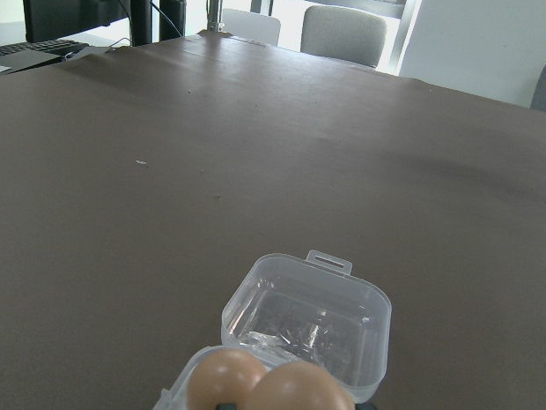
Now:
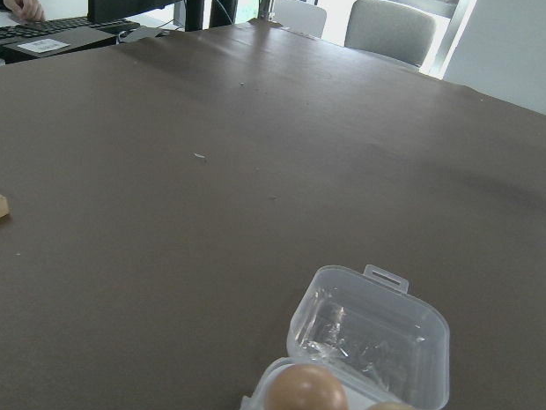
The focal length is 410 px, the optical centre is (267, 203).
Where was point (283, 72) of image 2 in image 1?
[232, 78]
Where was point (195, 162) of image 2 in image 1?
[136, 169]
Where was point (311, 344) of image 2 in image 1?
[250, 334]
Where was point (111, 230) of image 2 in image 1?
[42, 242]
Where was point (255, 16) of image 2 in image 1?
[205, 27]
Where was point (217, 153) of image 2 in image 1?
[161, 159]
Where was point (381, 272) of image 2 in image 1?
[322, 256]
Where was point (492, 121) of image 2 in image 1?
[441, 108]
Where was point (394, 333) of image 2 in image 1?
[338, 316]
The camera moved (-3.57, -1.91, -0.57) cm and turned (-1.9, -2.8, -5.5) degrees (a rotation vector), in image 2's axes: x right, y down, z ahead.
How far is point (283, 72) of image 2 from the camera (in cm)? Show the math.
Match in image 1: (232, 78)
Lens distortion: small
Without the rotation = (232, 78) rotated by (1.9, 2.8, 5.5) degrees = (265, 61)
Shift in x = 265 - 283 = -18 px
Pixels from centre = 265 - 267 = -2 px
Depth = (focal length · move right - pixels from centre · move ahead) / shift = (410 · (-3.57) - (-2) · (-0.57)) / (-18) = (-1463.7 - 1.14) / (-18) = -1464.84 / (-18) = 81.4 cm
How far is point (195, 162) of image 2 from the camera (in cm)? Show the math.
Match in image 1: (136, 169)
Lens distortion: small
Without the rotation = (136, 169) rotated by (1.9, 2.8, 5.5) degrees = (162, 145)
Shift in x = 162 - 195 = -33 px
Pixels from centre = 162 - 267 = -105 px
Depth = (focal length · move right - pixels from centre · move ahead) / shift = (410 · (-3.57) - (-105) · (-0.57)) / (-33) = (-1463.7 - 59.85) / (-33) = -1523.55 / (-33) = 46.2 cm
